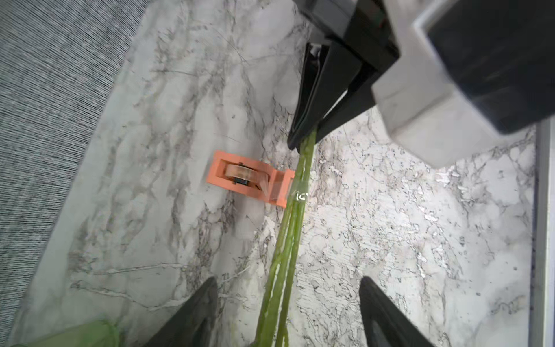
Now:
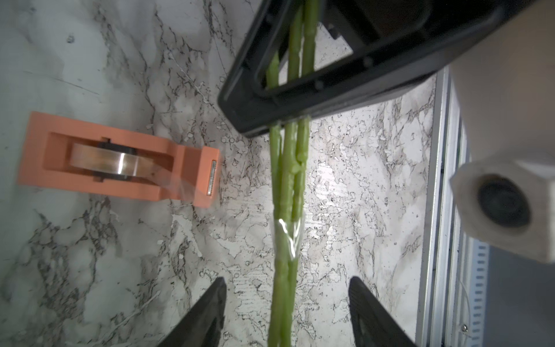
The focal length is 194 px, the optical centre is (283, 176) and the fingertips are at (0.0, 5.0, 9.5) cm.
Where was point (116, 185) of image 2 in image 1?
[241, 187]
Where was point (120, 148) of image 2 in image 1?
[246, 167]
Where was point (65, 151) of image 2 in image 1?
[224, 168]
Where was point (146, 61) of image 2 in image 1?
[264, 123]
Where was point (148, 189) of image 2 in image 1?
[255, 192]
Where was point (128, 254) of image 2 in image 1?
[237, 236]
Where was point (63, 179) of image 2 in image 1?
[221, 181]
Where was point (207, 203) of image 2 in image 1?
[284, 204]
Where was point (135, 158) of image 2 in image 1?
[252, 171]
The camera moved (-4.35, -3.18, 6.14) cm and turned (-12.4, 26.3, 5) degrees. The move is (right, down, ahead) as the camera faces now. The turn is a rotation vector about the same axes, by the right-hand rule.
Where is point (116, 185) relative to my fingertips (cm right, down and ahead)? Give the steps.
In image 1: (241, 187)
Lens distortion: small
Without the rotation = (241, 187) rotated by (12.4, -26.3, -5) degrees = (127, 151)
Parallax in y = 151 - 185 = -34 px
Pixels from centre = 151 - 176 = -25 px
Depth = (focal length * move down - pixels from centre * move ahead) / parallax = (194 * (-3.18) - (-25) * 6.14) / (-34) = (-616.92 - (-153.5)) / (-34) = -463.42 / (-34) = 13.6 cm
Right of the camera ≈ -11.8 cm
Down from the camera ≈ 0.5 cm
Offset = (right, down, depth) - fingertips = (-11.8, 0.5, 13.6) - (0.0, 5.0, 9.5) = (-11.8, -4.5, 4.1) cm
If I closed now, would that point be between the fingertips? no
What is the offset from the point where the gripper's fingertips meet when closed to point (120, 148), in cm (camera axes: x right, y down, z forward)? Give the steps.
In image 1: (246, 167)
Lens distortion: small, but non-square pixels can throw off triangulation
Estimated depth ≈ 12.8 cm
Right of the camera = (x - centre x) * depth / focal length = (120 - 283) * 12.8 / 194 = -10.8 cm
Down from the camera = (y - centre y) * depth / focal length = (148 - 176) * 12.8 / 194 = -1.8 cm
Offset = (right, down, depth) - fingertips = (-10.8, -1.8, 12.8) - (0.0, 5.0, 9.5) = (-10.8, -6.8, 3.3) cm
If I closed now, would that point be between the fingertips? no
